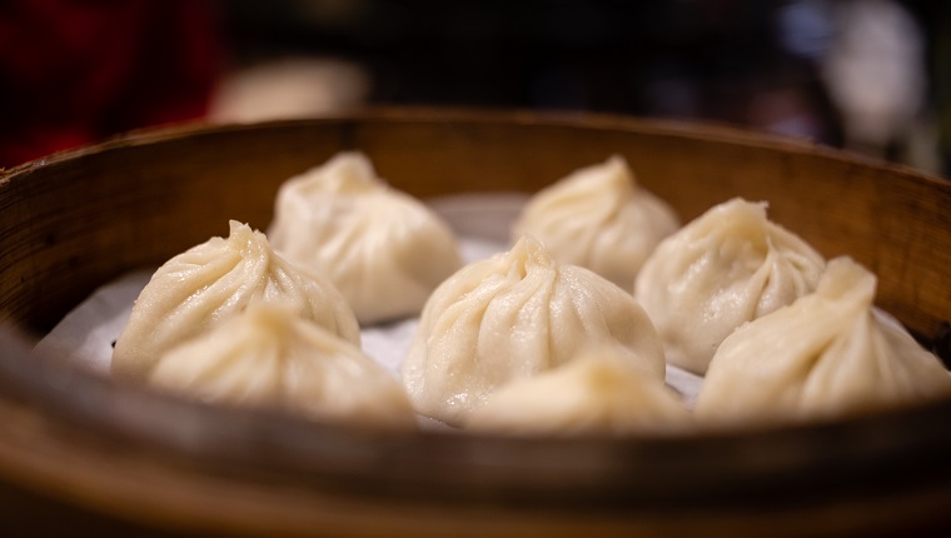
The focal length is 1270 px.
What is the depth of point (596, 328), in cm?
27.5
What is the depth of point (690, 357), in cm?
30.0
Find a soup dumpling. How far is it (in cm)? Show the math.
Position in the image: (517, 329)
Endpoints: (407, 357), (632, 299)
Size in pixels = sqrt((632 - 407)**2 + (357 - 299)**2) = 232 px
Actual size ~ 5.1 cm
Distance from the camera = focal length * actual size / size in pixels = 1270 * 5.1 / 232 = 27.9 cm
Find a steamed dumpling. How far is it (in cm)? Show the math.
Position in the image: (284, 369)
Endpoints: (172, 349), (404, 394)
Size in pixels = sqrt((404 - 172)**2 + (394 - 349)**2) = 236 px
Actual size ~ 4.4 cm
Distance from the camera = focal length * actual size / size in pixels = 1270 * 4.4 / 236 = 23.7 cm
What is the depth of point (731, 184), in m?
0.352
